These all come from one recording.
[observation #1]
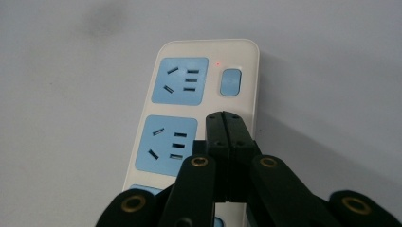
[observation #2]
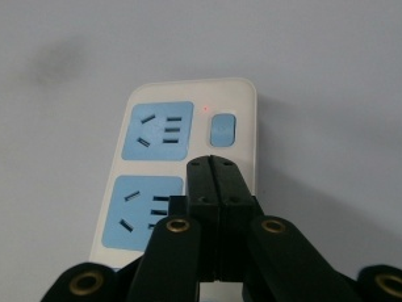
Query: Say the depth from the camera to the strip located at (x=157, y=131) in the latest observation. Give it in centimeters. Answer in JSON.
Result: {"answer_cm": 14.4}
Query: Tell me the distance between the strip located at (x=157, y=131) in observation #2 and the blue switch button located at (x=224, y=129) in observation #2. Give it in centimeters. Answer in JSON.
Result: {"answer_cm": 3.3}
